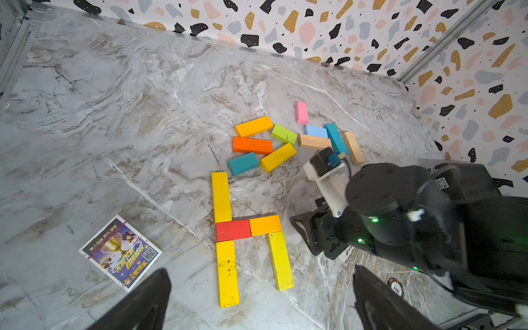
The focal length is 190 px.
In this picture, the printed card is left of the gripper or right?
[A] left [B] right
A
